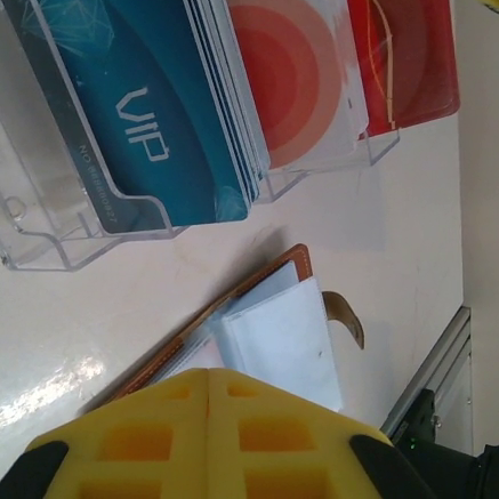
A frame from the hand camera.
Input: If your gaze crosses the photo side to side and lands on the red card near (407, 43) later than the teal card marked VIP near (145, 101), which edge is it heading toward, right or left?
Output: right
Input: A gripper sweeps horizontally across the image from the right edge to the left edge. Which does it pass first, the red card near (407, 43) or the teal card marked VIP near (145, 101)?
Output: the red card
